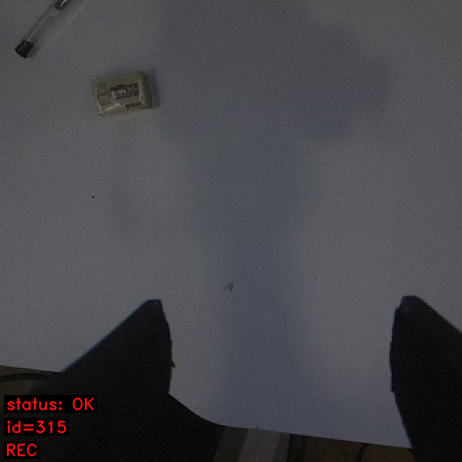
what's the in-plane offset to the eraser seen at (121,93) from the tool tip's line 91 millimeters left, 20 millimeters up
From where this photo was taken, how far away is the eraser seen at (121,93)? 289 millimeters
